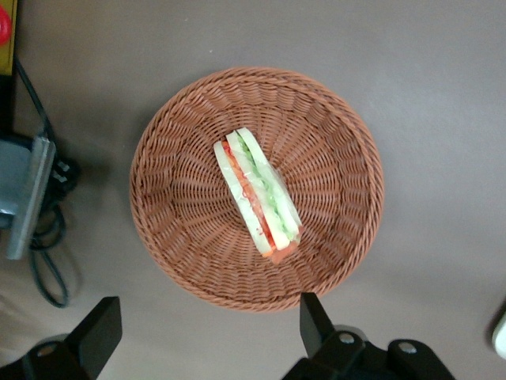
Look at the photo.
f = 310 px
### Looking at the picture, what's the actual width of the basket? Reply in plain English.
Best guess: 29.2cm.

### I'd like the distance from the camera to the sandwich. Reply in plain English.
Approximately 31.1cm.

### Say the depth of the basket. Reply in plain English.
40.5cm or so.

